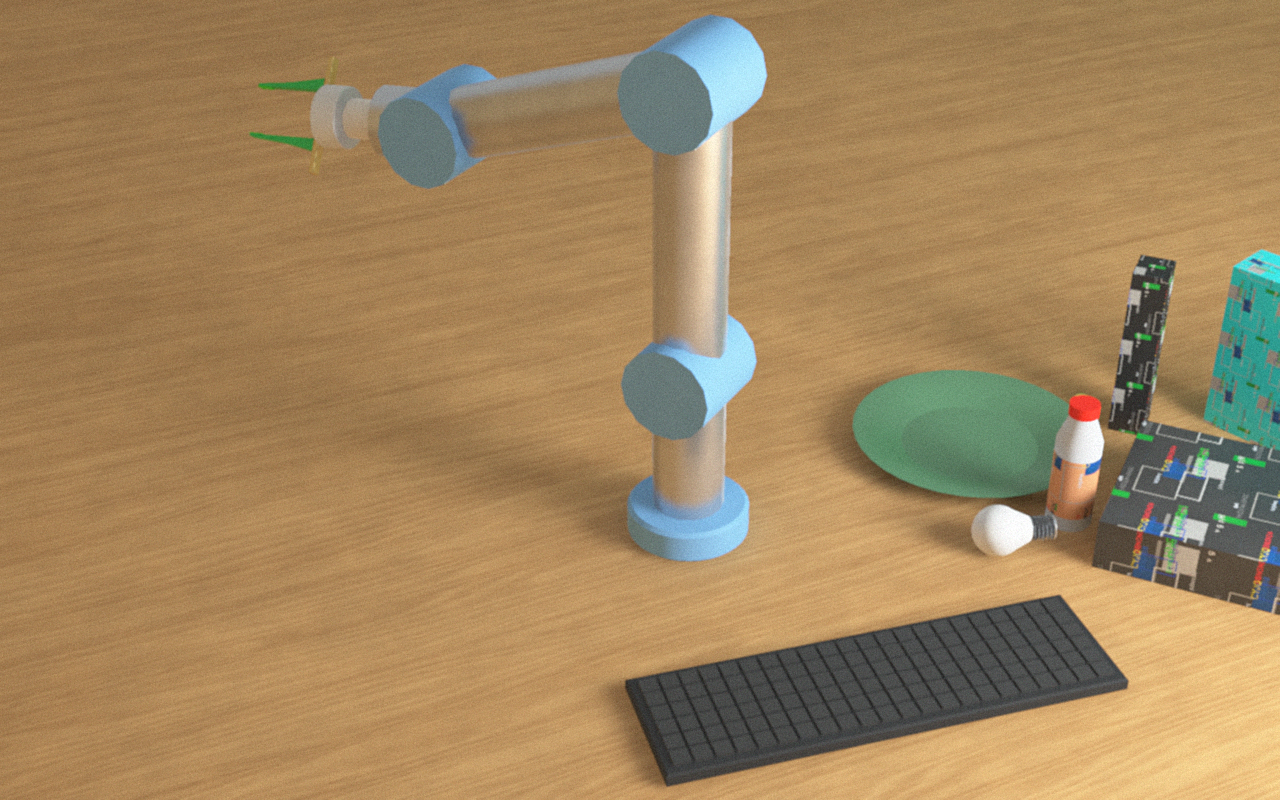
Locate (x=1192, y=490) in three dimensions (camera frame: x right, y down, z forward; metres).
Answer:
(0.552, 0.090, 1.729)

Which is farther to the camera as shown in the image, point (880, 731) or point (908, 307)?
point (908, 307)

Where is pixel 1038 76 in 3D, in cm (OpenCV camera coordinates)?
(65.3, -53.0, 283.6)

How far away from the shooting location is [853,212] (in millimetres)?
2408

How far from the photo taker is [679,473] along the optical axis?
170.2cm

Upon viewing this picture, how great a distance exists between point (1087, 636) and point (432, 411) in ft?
2.548

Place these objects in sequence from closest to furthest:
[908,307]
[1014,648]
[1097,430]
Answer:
[1014,648] < [1097,430] < [908,307]

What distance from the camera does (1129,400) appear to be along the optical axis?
74.88 inches

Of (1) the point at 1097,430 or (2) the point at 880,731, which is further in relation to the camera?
(1) the point at 1097,430

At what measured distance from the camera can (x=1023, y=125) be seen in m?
2.664

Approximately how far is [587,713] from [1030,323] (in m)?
0.879

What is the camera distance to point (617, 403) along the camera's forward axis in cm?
198.6

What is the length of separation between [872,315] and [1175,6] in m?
1.323

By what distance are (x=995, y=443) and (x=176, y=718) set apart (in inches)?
35.88

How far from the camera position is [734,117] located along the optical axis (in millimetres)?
1528

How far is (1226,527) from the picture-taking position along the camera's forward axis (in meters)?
1.676

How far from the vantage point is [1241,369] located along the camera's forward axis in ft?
6.165

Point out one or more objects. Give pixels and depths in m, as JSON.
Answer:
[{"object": "plate", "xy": [962, 432], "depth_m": 1.921}, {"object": "bulb", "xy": [1009, 529], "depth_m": 1.704}]
